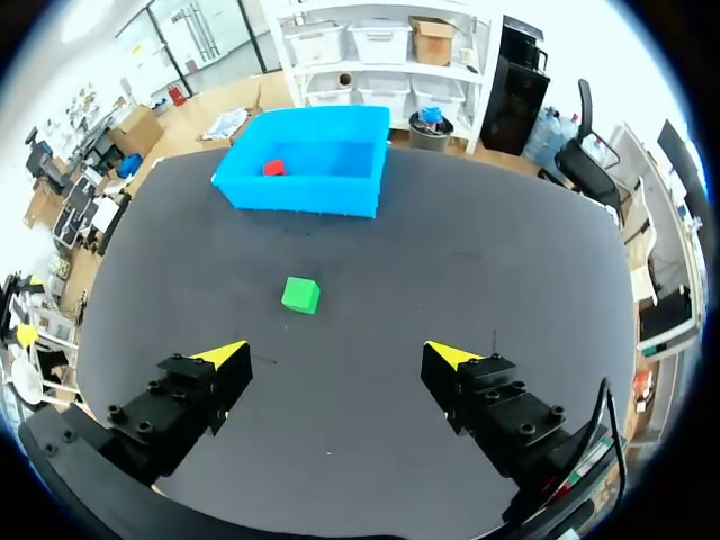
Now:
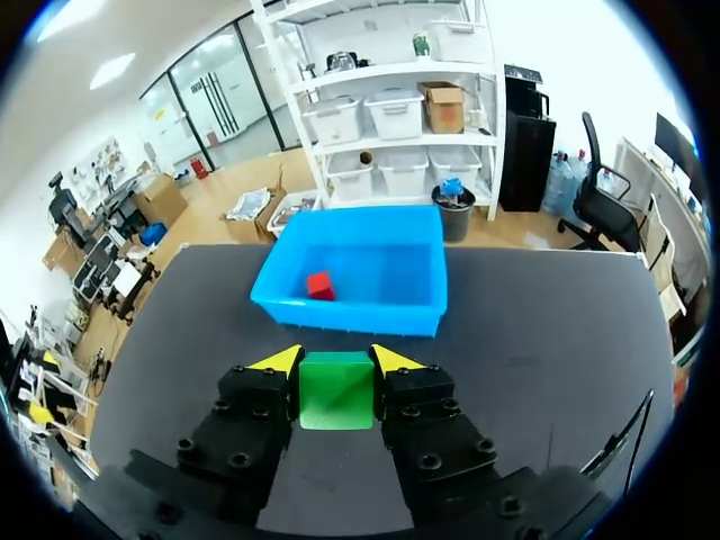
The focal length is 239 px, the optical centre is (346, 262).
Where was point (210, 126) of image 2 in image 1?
[190, 54]
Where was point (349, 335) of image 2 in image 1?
[297, 214]
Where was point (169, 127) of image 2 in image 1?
[146, 60]
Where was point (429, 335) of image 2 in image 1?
[369, 216]
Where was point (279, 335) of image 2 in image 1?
[237, 220]
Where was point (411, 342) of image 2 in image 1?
[353, 222]
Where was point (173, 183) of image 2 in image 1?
[150, 113]
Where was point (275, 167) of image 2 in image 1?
[254, 88]
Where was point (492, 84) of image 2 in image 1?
[487, 29]
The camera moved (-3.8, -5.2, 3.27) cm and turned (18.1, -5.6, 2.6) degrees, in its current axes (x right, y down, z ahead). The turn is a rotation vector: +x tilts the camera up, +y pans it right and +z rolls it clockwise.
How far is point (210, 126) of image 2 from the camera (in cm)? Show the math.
Match in image 1: (190, 54)
Lens distortion: too large to triangulate
Depth by eye ≈ 297.1 cm
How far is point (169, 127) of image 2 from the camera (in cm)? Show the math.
Match in image 1: (146, 60)
Lens distortion: too large to triangulate
Depth by eye ≈ 291.6 cm
